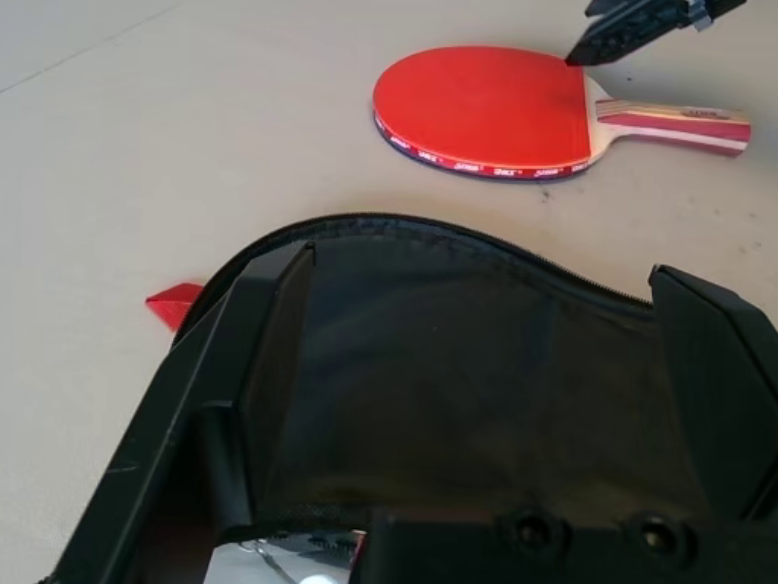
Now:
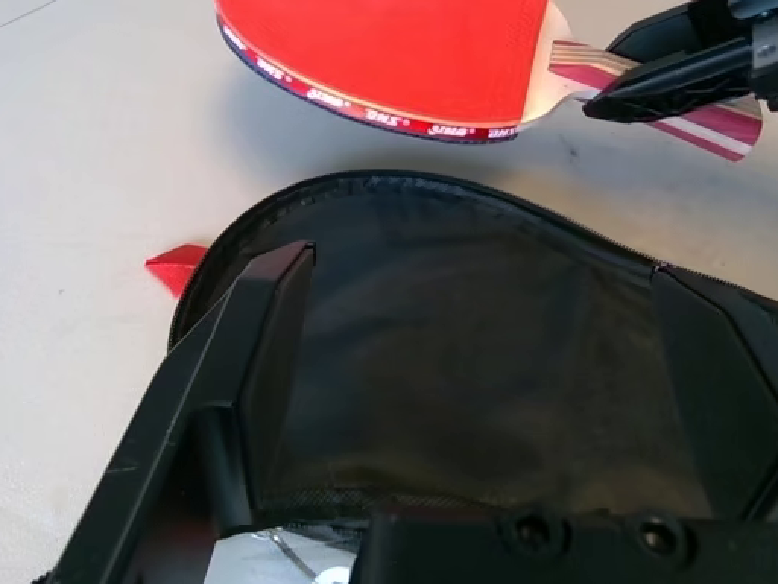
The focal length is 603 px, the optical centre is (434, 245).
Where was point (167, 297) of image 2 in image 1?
[165, 331]
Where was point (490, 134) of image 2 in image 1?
moved
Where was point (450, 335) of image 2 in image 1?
[427, 364]
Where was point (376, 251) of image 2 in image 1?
[360, 287]
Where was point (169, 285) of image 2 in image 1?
[167, 320]
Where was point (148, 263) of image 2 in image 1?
[148, 301]
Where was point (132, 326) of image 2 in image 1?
[133, 357]
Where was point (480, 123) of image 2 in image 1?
moved
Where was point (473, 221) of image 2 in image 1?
[450, 258]
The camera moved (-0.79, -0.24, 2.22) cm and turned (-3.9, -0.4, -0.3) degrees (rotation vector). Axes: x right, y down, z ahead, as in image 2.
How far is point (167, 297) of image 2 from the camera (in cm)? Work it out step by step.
In image 1: (165, 331)
Lens distortion: small
Corrected for the turn = (165, 331) rotated by (3.9, 0.4, 0.3) degrees = (172, 288)
Parallax in y = 288 - 297 = -9 px, too small to triangulate
Depth: about 25.7 cm
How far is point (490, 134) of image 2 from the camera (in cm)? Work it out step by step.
In image 1: it moved, so can't triangulate
Depth: about 27.1 cm
